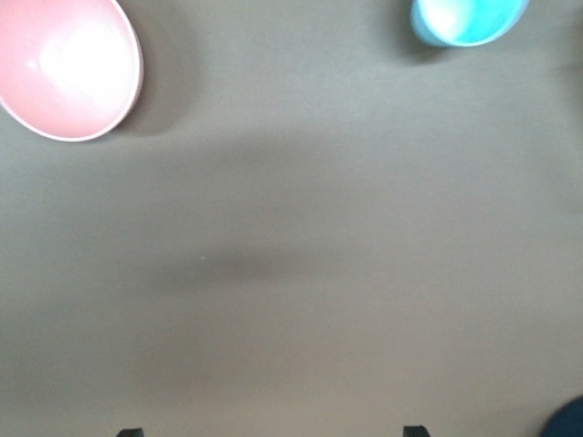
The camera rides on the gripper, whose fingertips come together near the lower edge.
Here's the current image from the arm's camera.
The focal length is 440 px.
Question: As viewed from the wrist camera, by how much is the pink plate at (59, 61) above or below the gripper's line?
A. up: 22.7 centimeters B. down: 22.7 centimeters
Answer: A

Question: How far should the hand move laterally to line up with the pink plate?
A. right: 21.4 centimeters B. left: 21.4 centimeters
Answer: B

